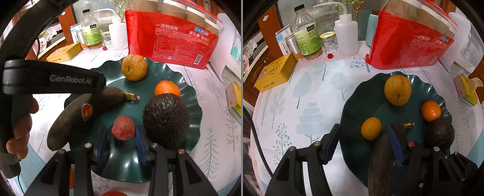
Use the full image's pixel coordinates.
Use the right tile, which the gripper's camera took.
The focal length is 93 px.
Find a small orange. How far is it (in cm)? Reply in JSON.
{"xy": [371, 130], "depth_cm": 12.8}
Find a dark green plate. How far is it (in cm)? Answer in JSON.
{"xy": [363, 98], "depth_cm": 16.5}
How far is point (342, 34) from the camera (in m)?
0.189
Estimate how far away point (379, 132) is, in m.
0.134
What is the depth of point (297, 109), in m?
0.170
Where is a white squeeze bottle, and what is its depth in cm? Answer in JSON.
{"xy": [347, 39], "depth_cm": 20.4}
